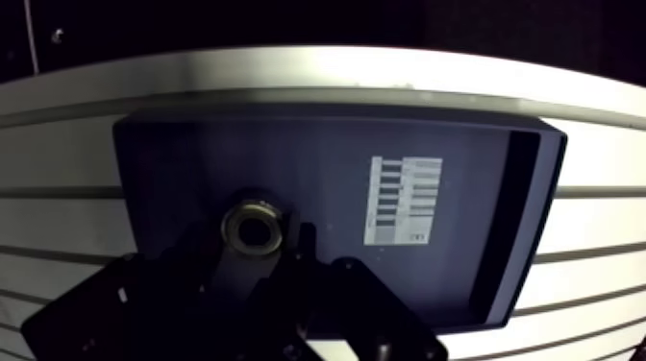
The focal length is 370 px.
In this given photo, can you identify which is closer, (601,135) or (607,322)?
(601,135)

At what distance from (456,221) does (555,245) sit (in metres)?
0.087

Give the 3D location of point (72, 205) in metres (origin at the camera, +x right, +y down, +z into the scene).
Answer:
(-0.154, 0.010, 0.192)

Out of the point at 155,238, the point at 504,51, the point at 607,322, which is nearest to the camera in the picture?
the point at 504,51

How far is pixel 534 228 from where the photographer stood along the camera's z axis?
16.7 centimetres

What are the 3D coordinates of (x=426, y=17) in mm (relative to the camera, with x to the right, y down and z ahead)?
(50, -80, 152)

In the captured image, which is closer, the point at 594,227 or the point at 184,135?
the point at 184,135

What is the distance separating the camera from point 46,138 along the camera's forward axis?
0.567ft

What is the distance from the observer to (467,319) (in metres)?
0.207

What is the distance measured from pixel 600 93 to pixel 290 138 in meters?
0.181

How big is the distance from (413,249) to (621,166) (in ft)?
0.512

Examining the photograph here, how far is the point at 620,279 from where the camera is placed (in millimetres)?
227

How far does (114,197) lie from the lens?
192mm

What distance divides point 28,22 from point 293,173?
17.9 centimetres

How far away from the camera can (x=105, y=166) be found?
181mm

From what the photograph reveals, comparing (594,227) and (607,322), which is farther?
(607,322)

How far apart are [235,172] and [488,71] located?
136 millimetres

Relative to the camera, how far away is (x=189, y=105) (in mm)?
166

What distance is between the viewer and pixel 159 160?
173 millimetres

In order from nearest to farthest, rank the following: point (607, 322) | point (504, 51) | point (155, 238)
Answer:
point (504, 51) → point (155, 238) → point (607, 322)

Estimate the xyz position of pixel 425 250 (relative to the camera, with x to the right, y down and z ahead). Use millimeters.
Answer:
(59, 33, 198)

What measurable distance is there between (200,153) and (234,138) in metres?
0.019

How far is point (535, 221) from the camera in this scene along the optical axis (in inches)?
6.51
